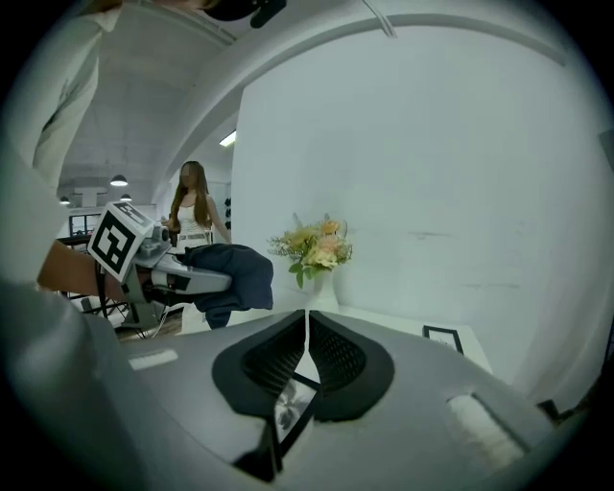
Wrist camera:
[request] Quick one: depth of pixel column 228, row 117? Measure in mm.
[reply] 1104 millimetres
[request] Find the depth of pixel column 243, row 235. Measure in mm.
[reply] 808 millimetres
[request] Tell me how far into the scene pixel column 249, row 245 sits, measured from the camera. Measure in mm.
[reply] 780 millimetres
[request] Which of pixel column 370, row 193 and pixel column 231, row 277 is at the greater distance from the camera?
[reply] pixel column 370, row 193
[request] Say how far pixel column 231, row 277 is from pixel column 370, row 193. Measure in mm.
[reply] 464 millimetres
